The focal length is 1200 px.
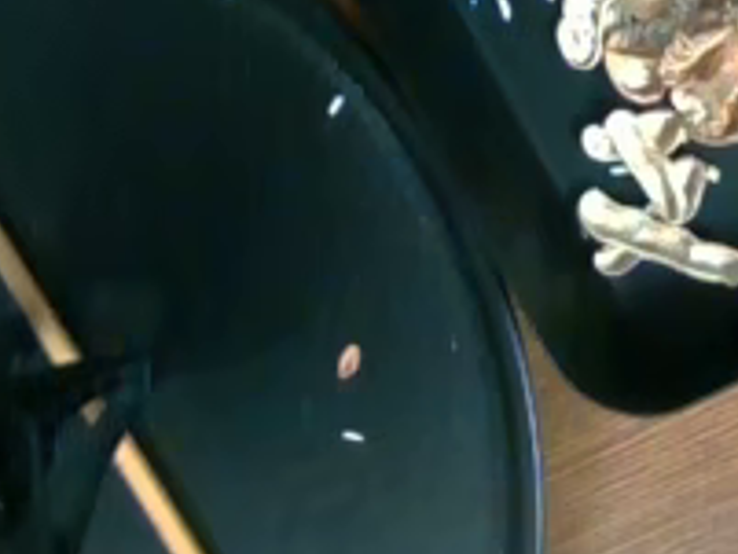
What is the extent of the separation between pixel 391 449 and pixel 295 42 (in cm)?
12.3

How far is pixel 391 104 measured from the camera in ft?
1.111

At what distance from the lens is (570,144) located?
321 mm

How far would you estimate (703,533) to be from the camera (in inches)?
13.00

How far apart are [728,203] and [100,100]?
198mm

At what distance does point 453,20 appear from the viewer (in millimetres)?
329

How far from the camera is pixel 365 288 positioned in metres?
0.358

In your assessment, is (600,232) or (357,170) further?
(357,170)

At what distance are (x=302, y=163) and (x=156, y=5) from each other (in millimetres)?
67

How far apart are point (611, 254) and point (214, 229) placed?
0.412ft

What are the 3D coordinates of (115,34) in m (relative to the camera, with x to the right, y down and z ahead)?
(-0.076, -0.075, 0.380)

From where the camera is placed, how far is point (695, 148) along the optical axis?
305 millimetres

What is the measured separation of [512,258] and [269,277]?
8.9cm

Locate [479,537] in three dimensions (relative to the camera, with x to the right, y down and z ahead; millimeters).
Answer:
(34, 76, 357)

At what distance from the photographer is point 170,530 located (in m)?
0.404

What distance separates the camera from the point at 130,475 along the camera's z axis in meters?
0.403

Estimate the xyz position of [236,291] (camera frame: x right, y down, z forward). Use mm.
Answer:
(-38, 4, 378)

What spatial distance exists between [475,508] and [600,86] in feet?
0.424

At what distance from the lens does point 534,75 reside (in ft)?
1.059
